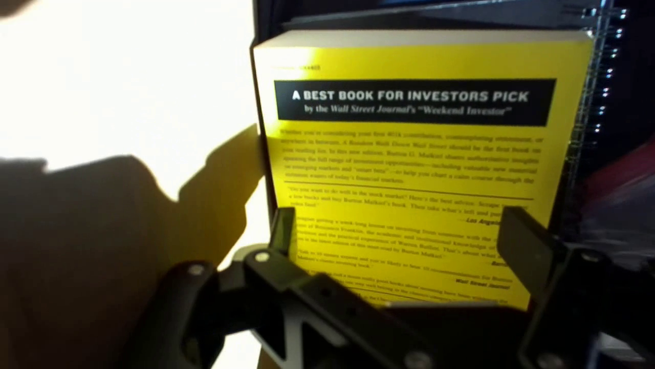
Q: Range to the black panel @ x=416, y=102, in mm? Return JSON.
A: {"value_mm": 165}
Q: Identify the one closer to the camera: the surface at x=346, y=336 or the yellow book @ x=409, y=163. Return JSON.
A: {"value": "surface at x=346, y=336"}
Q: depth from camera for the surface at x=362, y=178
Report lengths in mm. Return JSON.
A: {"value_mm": 190}
